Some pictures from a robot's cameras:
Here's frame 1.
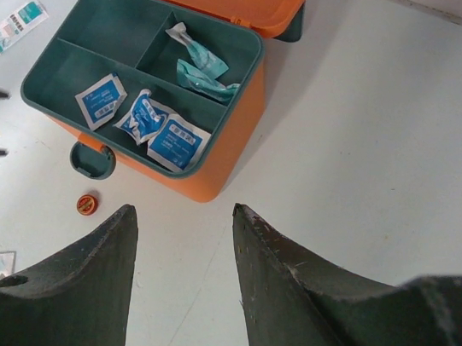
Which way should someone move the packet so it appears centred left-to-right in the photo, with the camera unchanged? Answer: Right
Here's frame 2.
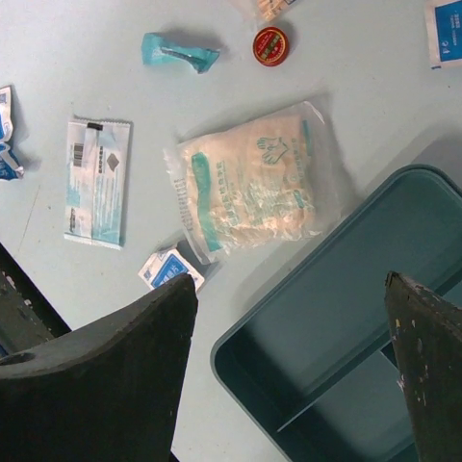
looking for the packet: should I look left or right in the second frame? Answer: Left
